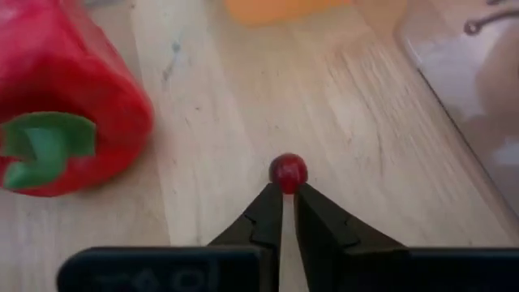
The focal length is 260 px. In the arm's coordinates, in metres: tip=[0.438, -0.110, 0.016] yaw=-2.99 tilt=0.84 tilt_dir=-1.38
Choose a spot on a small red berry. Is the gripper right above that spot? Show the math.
Small red berry: pixel (289, 172)
Where the gripper would land: (286, 198)
Offset right in the image ≈ 0.001 m
Offset up in the image ≈ 0.008 m
Image right, in the arm's axes = (cos(yaw), sin(yaw)) = (cos(-2.99), sin(-2.99)) = (-0.989, -0.151)
Image up, in the arm's axes = (-sin(yaw), cos(yaw)) = (0.151, -0.989)
Move = offset right × image right + offset up × image up = 0.001 × (-0.989, -0.151) + 0.008 × (0.151, -0.989) = (0.000, -0.008) m
Goal = tip + move = (0.438, -0.110) + (0.000, -0.008) = (0.438, -0.118) m
Distance to move = √(0.000² + (-0.008)²) = 0.008 m
Lined up (within 0.02 m)? 0.008 < 0.02, so yes
